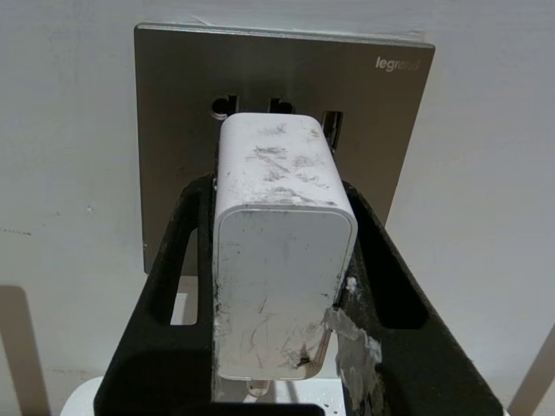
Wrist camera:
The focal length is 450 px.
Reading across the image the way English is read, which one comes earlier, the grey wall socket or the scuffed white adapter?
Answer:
the grey wall socket
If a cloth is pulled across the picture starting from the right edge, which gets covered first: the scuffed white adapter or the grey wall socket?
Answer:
the scuffed white adapter
